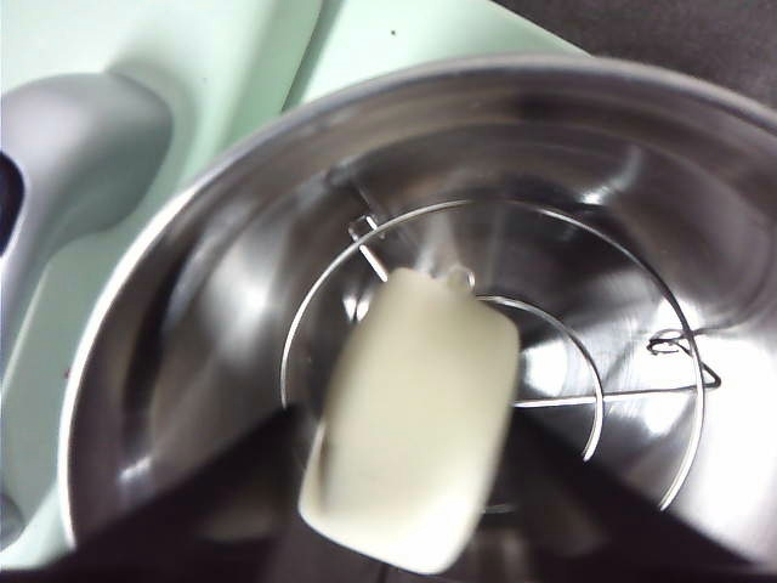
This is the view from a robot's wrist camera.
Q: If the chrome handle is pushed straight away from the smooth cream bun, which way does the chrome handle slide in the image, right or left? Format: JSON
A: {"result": "left"}
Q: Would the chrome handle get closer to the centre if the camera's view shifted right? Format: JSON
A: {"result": "no"}
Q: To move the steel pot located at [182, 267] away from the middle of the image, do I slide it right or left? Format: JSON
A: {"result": "left"}
